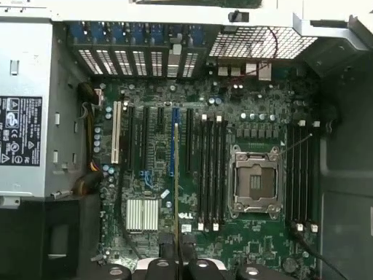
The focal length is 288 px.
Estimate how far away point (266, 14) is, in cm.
26.2
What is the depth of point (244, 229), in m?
0.403
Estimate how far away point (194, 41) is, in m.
0.300
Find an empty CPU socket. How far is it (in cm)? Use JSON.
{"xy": [255, 182], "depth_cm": 40.3}
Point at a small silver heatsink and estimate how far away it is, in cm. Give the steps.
Pixel: (141, 214)
Endpoints: (126, 215), (158, 215)
Apparent size = 158 − 126 = 32 px
Real size ≈ 4.4 cm
Distance from the camera = focal length × real size / apparent size = 288 × 4.4 / 32 = 39.6 cm
